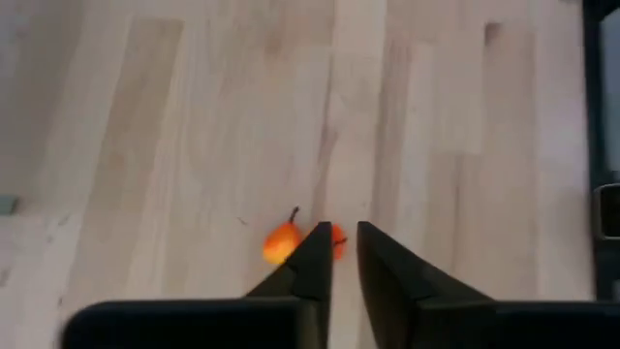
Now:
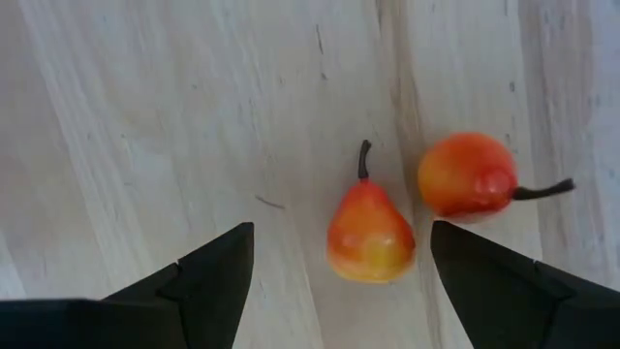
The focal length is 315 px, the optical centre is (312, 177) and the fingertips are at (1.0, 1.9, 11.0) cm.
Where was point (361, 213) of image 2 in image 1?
[283, 232]
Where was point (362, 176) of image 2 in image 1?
[290, 220]
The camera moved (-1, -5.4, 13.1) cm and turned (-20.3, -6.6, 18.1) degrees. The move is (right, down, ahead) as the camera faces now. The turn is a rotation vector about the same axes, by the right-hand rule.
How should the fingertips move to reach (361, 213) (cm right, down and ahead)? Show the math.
Same point in image 1: (283, 232)
Lens distortion: small
Without the rotation = (283, 232) rotated by (20.3, 6.6, -18.1) degrees = (320, 122)
Disparity in y = 122 - 213 = -91 px
Pixels from centre = 122 - 177 = -55 px
Depth = (focal length * move down - pixels from centre * move ahead) / disparity = (315 * (-5.4) - (-55) * 13.1) / (-91) = (-1701 - (-720.5)) / (-91) = -980.5 / (-91) = 10.8 cm
Right of the camera = (x - centre x) * depth / focal length = (361 - 312) * 10.8 / 315 = 1.7 cm
Down from the camera = (y - centre y) * depth / focal length = (213 - 177) * 10.8 / 315 = 1.2 cm
Offset = (right, down, depth) - fingertips = (1.7, 1.2, 10.8) - (1.0, 1.9, 11.0) = (0.7, -0.7, -0.2) cm
Between the fingers? yes
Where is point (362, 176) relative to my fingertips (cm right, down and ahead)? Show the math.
Same point in image 1: (290, 220)
Lens distortion: small
Without the rotation = (290, 220) rotated by (20.3, 6.6, -18.1) degrees = (323, 108)
Disparity in y = 108 - 176 = -68 px
Pixels from centre = 108 - 177 = -69 px
Depth = (focal length * move down - pixels from centre * move ahead) / disparity = (315 * (-5.4) - (-69) * 13.1) / (-68) = (-1701 - (-903.9)) / (-68) = -797.1 / (-68) = 11.7 cm
Right of the camera = (x - centre x) * depth / focal length = (362 - 312) * 11.7 / 315 = 1.9 cm
Down from the camera = (y - centre y) * depth / focal length = (176 - 177) * 11.7 / 315 = 0.0 cm
Offset = (right, down, depth) - fingertips = (1.9, 0.0, 11.7) - (1.0, 1.9, 11.0) = (0.9, -1.9, 0.7) cm
Between the fingers? maybe
